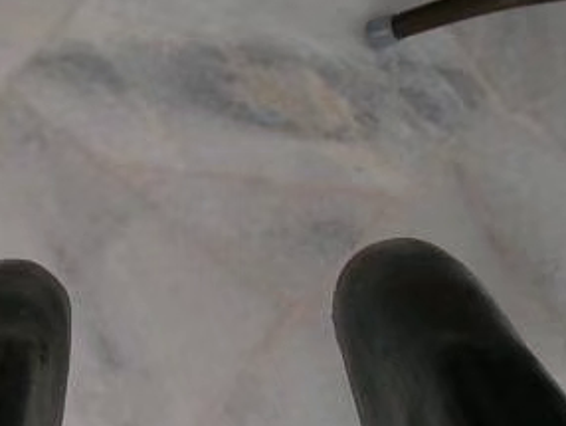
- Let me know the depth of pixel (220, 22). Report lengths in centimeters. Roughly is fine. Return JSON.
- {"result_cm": 71}
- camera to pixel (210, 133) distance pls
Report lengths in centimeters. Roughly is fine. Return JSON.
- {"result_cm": 69}
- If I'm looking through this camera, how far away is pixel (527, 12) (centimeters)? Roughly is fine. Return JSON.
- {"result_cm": 74}
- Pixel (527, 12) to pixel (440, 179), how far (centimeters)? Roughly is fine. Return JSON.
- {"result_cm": 17}
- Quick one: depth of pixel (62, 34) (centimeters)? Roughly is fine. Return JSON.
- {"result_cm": 70}
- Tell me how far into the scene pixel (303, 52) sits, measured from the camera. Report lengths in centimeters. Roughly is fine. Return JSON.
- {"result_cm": 72}
